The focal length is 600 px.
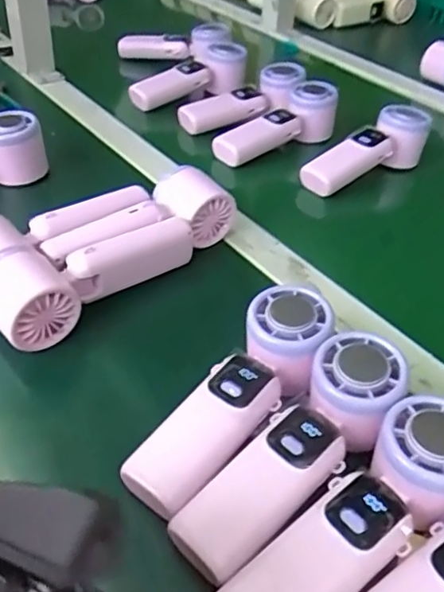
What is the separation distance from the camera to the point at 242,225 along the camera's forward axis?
534 mm

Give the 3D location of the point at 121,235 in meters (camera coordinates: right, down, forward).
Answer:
(-0.079, -0.047, 0.465)

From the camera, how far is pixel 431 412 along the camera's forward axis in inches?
12.93

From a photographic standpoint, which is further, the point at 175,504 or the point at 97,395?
the point at 97,395

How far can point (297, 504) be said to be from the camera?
1.036 feet

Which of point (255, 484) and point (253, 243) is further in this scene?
point (253, 243)

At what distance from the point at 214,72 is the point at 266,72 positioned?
91 millimetres

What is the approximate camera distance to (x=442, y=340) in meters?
0.792

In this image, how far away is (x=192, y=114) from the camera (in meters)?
0.701

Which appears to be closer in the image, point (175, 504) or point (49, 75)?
point (175, 504)

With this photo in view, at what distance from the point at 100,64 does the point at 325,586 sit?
1.131 metres

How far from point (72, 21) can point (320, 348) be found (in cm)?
94.1

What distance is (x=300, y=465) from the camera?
325 millimetres

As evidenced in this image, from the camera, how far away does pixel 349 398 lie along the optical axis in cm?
34.4

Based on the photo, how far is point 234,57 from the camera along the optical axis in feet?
2.483

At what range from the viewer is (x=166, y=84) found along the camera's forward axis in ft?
2.472

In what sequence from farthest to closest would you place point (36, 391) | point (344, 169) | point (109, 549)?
point (344, 169) > point (36, 391) > point (109, 549)

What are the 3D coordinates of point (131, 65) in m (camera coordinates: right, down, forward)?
(-0.137, -0.351, 0.898)

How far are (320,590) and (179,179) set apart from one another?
33.8cm

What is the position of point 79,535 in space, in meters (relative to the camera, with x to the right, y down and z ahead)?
(-0.047, 0.079, 0.199)

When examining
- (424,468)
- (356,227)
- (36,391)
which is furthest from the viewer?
(356,227)

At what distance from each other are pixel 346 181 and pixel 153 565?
1.414ft

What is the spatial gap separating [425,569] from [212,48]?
676 mm
